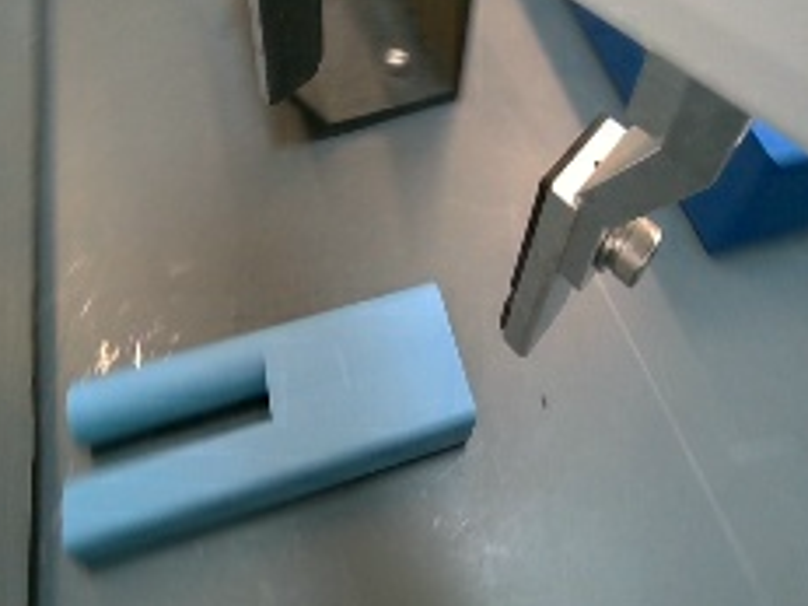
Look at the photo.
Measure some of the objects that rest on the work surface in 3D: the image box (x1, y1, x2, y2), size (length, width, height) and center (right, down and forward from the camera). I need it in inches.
blue plastic part: [63, 284, 476, 564]; [5.8, 2.0, 0.8]; [-2.0, 1.3, 8.3] in

